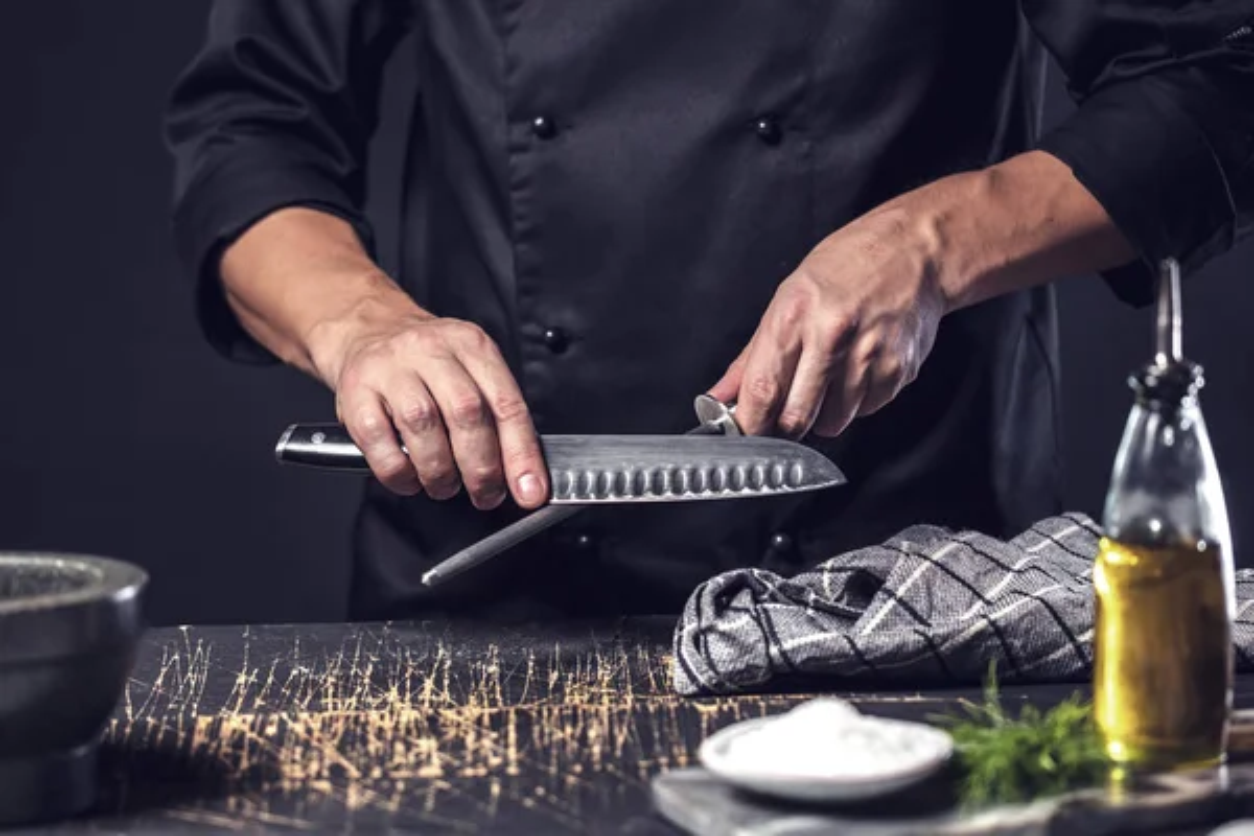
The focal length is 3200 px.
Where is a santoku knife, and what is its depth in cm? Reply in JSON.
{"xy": [613, 471], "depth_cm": 176.3}
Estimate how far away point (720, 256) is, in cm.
199.4
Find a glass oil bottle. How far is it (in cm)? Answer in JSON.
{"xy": [1165, 573], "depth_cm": 148.3}
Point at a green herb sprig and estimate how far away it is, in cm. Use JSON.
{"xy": [1025, 749], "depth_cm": 145.1}
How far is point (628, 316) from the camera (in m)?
2.008
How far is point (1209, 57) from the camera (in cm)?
193.3
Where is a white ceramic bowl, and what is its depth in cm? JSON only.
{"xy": [828, 759], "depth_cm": 141.5}
